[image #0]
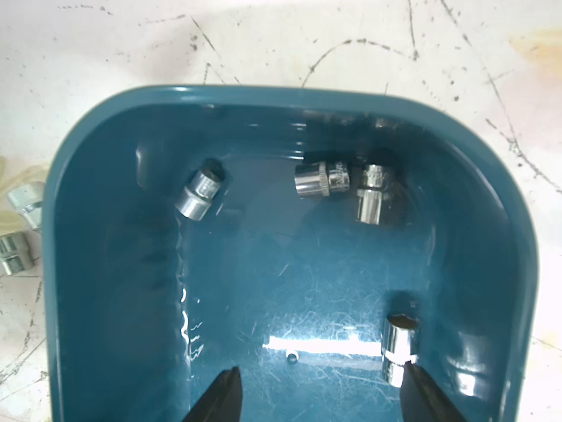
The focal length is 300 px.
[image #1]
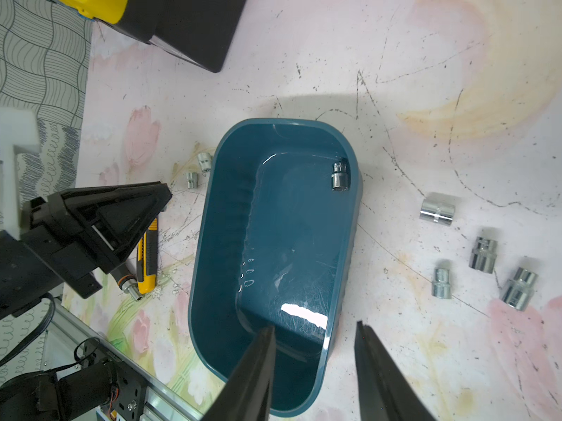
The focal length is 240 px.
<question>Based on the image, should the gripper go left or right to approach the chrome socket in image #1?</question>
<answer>right</answer>
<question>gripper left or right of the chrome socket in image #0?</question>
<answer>right</answer>
